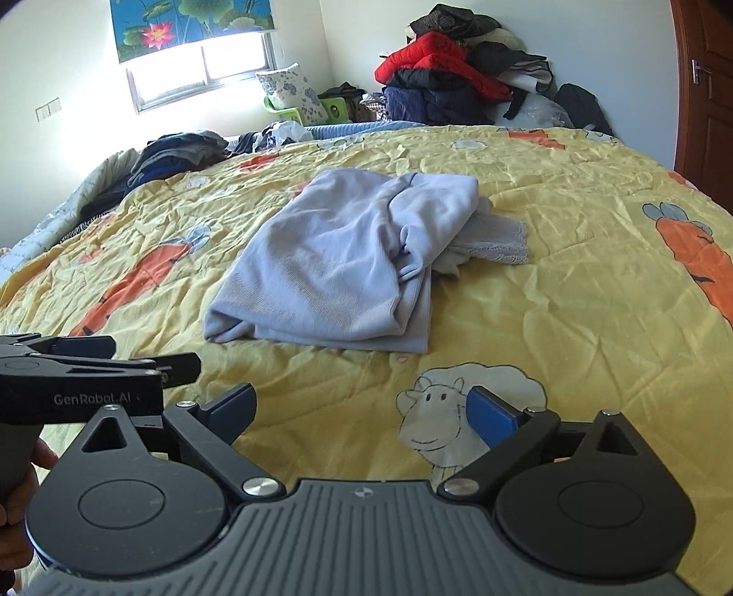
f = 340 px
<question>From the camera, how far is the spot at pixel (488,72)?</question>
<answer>Around 1.29 metres.</answer>
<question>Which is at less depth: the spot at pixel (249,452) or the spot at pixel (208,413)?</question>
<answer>The spot at pixel (208,413).</answer>
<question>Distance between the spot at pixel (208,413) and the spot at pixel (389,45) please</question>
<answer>Around 2.75 metres.</answer>
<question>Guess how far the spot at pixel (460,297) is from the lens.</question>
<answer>Around 0.22 metres.</answer>
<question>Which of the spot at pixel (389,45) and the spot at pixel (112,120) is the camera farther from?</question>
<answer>The spot at pixel (389,45).</answer>
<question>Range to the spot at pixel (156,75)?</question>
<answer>Around 1.58 metres.</answer>
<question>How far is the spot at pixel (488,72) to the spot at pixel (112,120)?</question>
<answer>Around 2.22 metres.</answer>
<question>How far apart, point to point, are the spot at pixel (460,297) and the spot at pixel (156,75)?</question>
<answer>Around 2.51 metres.</answer>
